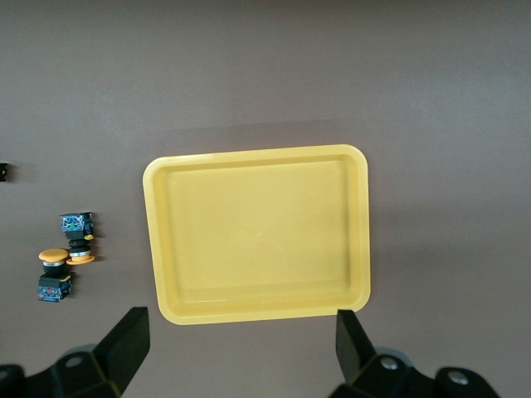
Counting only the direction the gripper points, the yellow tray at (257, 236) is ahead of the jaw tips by 34.8 centimetres.
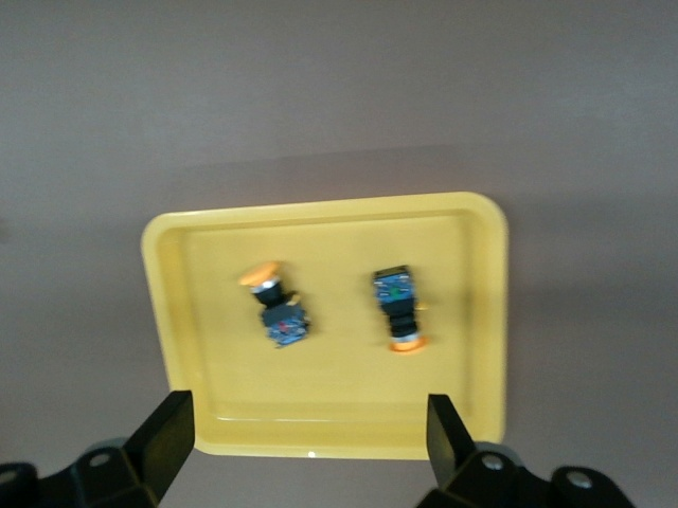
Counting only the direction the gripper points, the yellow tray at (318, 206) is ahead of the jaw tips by 20.7 centimetres.
